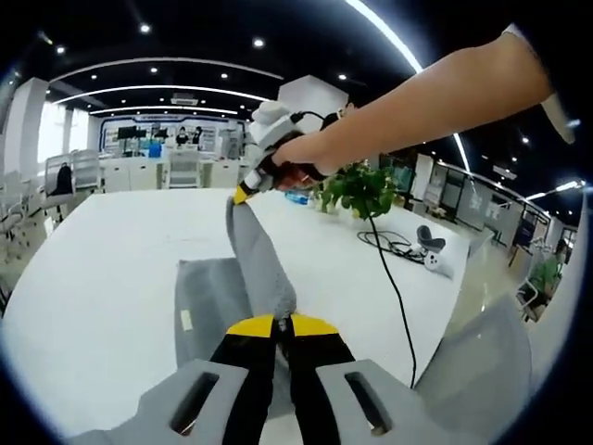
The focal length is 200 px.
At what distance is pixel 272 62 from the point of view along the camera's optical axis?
2.81m

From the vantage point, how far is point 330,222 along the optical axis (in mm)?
852

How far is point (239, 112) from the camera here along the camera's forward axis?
5430 mm

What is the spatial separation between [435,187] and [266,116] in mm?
6799

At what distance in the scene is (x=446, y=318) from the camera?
0.32m

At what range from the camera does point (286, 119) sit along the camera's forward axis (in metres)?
0.28

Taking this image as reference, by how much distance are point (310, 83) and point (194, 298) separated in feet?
12.94

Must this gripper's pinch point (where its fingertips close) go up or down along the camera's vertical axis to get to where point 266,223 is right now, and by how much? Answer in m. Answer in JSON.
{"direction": "up", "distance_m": 0.060}

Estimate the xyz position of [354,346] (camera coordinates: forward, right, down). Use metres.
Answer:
(0.263, 0.103, 0.193)

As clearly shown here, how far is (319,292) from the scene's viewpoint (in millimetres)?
391

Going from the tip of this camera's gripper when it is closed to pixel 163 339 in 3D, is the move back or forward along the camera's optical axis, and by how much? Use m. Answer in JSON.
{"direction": "forward", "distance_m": 0.078}

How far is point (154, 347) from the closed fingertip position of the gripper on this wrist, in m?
0.23

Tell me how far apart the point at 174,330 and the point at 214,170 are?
2.73 meters

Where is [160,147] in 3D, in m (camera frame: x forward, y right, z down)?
(2.568, -2.178, -1.316)

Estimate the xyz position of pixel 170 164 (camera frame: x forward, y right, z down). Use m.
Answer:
(2.197, -1.632, -0.836)

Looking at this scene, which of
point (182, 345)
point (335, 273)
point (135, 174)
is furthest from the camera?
point (135, 174)

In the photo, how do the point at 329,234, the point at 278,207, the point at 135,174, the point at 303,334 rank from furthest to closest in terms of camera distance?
the point at 135,174 > the point at 278,207 > the point at 329,234 > the point at 303,334

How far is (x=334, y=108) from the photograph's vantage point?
333.2 cm

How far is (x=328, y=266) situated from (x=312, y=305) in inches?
6.60

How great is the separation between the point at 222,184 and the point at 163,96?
177.23 inches

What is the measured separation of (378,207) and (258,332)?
2.467ft

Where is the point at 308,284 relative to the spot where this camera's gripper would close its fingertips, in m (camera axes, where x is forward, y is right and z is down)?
(0.290, 0.040, 0.075)

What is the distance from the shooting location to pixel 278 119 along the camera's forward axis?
0.28m

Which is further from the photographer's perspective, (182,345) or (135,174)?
(135,174)

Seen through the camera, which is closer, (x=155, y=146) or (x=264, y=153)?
(x=264, y=153)

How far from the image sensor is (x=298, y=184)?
13.21 inches
